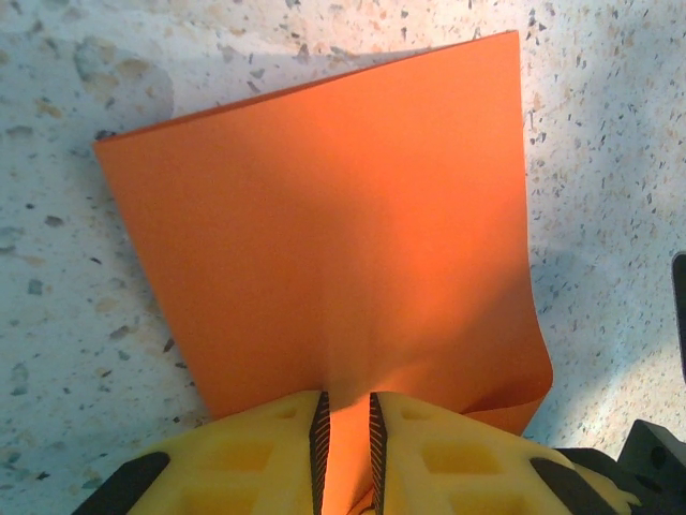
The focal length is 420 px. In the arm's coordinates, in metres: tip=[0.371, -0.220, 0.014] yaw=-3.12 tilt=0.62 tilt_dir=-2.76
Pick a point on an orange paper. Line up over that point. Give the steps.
Orange paper: at (327, 230)
Spot straight below the gripper: (339, 402)
Error right in the image ≈ -0.003 m
Error up in the image ≈ 0.040 m
Image right, in the arm's axes = (cos(yaw), sin(yaw)) = (cos(-3.12), sin(-3.12)) = (-1.000, -0.022)
Image up, in the arm's axes = (-sin(yaw), cos(yaw)) = (0.022, -1.000)
Move = error right × image right + error up × image up = -0.003 × (-1.000, -0.022) + 0.040 × (0.022, -1.000) = (0.004, -0.040) m
Target = tip + move = (0.371, -0.220) + (0.004, -0.040) = (0.375, -0.260) m
Distance to move = √(0.004² + (-0.040)²) = 0.040 m
Already lined up (within 0.02 m)? 0.040 ≥ 0.02, so no
